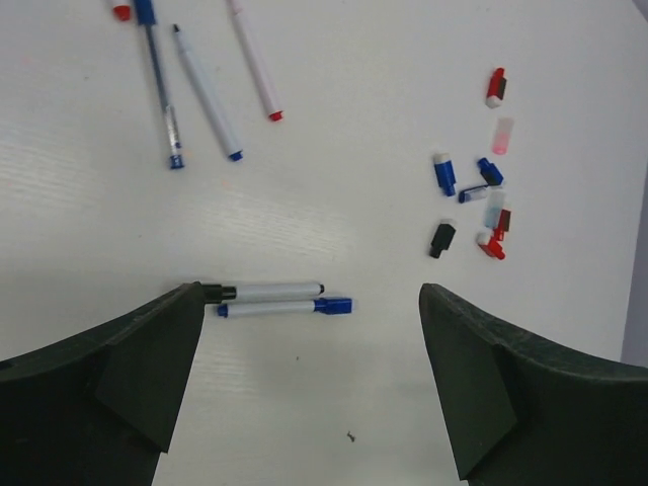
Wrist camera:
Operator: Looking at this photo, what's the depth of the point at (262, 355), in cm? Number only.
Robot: 28.4
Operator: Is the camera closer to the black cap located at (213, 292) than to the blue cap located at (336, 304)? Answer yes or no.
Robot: yes
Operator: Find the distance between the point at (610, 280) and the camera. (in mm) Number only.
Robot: 591
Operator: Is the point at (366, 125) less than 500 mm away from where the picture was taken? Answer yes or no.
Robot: yes
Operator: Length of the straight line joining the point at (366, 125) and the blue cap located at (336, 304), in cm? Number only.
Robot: 14.8
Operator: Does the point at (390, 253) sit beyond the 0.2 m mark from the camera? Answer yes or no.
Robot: yes
